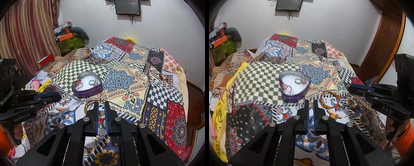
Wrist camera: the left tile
Q1. The surface at (33,65) vs the surface at (117,109), which is nearer the lens? Tell me briefly.
A1. Should be the surface at (117,109).

Q2. Checking: how far is the surface at (65,120) from my camera right now? Tell me briefly.
A2. That's 6.5 inches.

Q3. If I'm looking through this camera, how far away is the surface at (126,105)? Tell me briefly.
A3. Somewhere near 7.4 inches.

Q4. distance from camera to the surface at (140,57)? Tell me briefly.
A4. That's 20.9 inches.

Q5. From where this photo was taken, how far away is the surface at (139,96)? Tell me briefly.
A5. It's roughly 8.0 inches from the lens.

Q6. How far off is the surface at (33,65) from the surface at (140,57)? Tell me briefly.
A6. Straight line: 73.5 inches.

